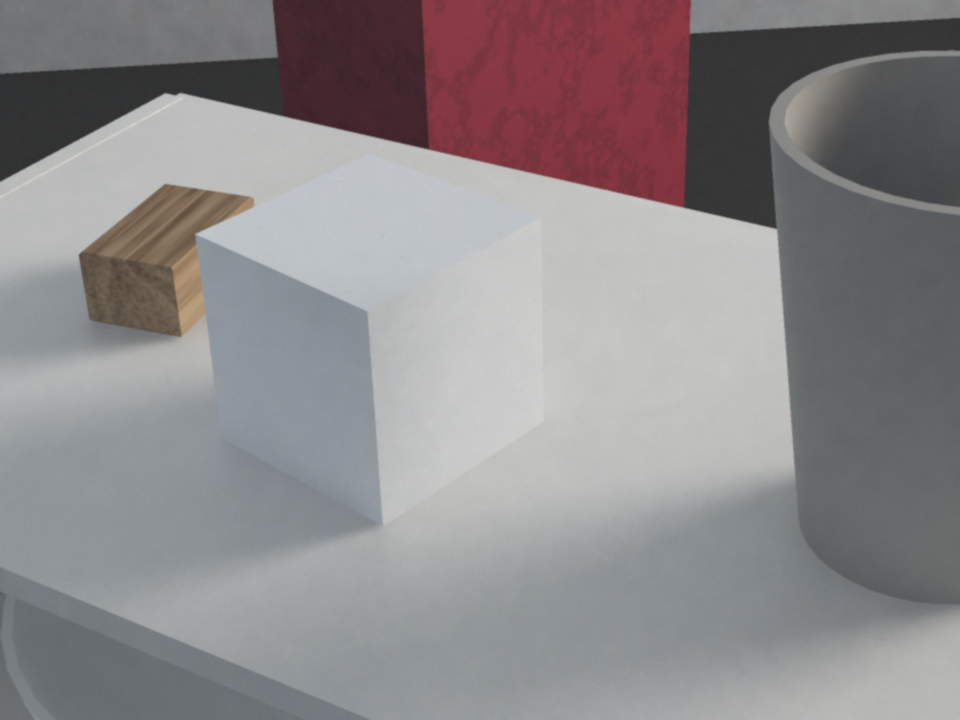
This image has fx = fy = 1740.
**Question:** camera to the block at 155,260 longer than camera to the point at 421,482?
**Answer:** yes

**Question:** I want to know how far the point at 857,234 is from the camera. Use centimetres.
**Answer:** 31.7 cm

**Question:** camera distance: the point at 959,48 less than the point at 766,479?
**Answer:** no

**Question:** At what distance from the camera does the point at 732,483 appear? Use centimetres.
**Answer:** 40.0 cm

